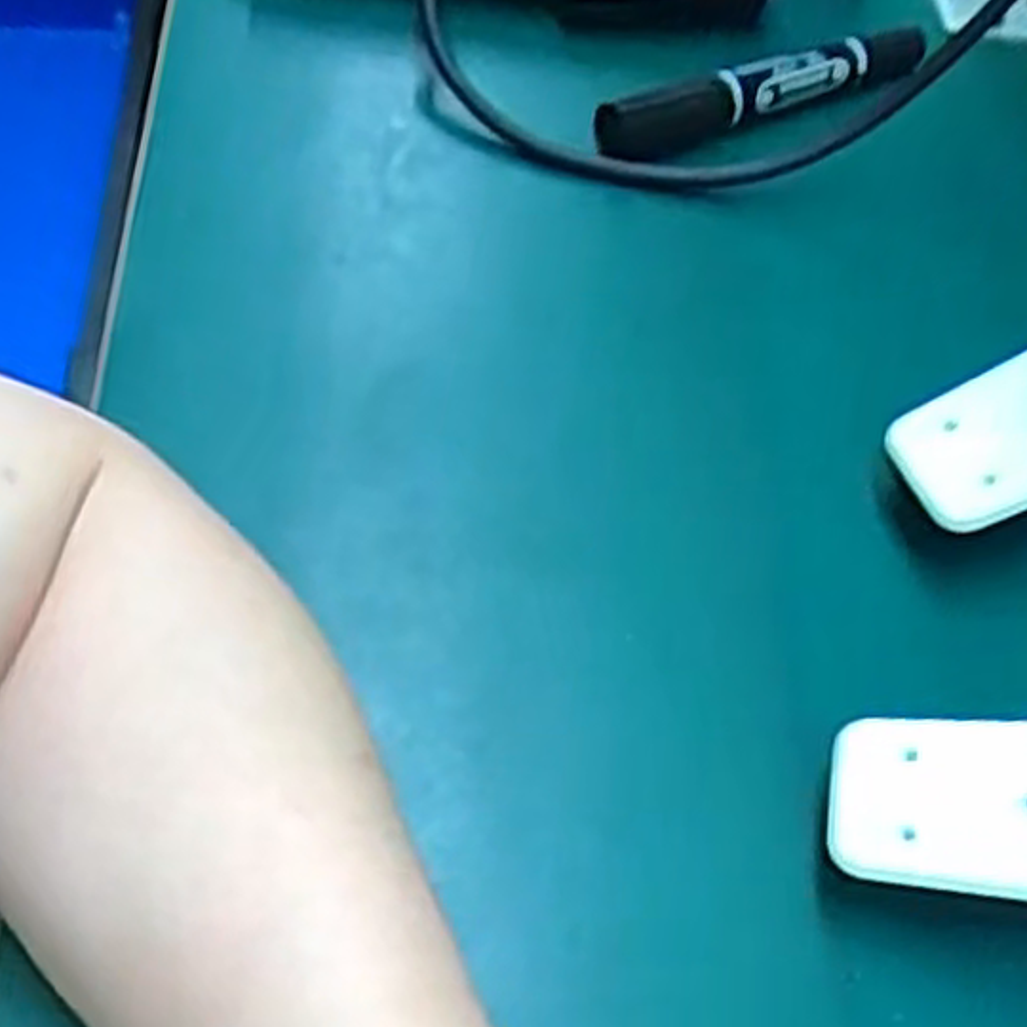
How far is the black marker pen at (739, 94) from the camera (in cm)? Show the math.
Edges: (596, 141), (926, 51)
Physical span across the line of sight ~ 12.5 cm
Apparent span = sqrt((926 - 596)**2 + (141 - 51)**2) = 342 px
Focal length ~ 1370 px
Depth = focal length * physical span / apparent span = 1370 * 12.5 / 342 = 50.1 cm
